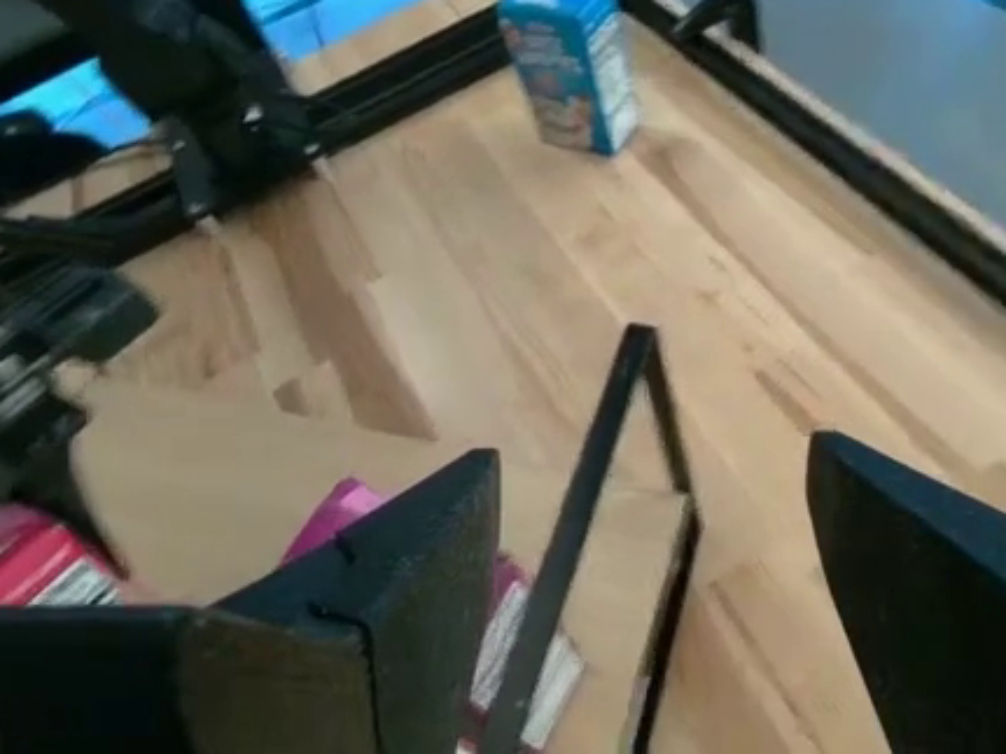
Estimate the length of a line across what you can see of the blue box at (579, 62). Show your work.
Physical size: about 8.1 cm
Endpoints: (518, 74), (626, 54)
Size in the image = sqrt((626 - 518)^2 + (74 - 54)^2) = 110 px
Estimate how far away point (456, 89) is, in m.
0.689
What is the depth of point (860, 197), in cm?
51.1
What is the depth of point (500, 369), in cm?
48.8
